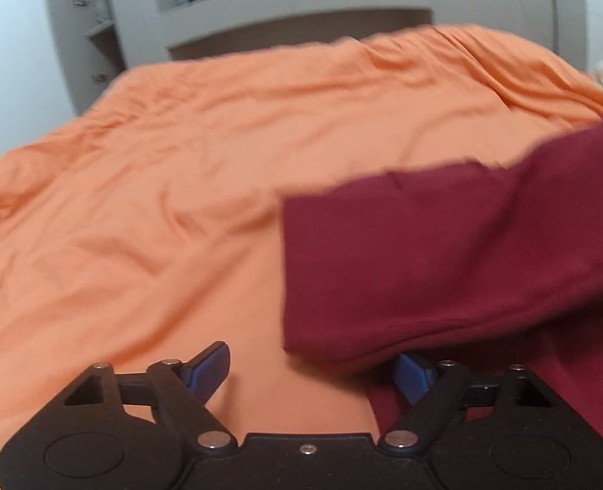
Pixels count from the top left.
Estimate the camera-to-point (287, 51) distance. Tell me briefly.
30.5 inches, roughly.
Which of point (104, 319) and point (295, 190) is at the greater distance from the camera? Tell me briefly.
Point (295, 190), by depth.
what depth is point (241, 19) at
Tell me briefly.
Depth: 49.9 inches.
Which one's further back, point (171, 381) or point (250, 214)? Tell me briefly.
Point (250, 214) lies farther out.
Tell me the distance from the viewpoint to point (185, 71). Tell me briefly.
Estimated at 35.1 inches.
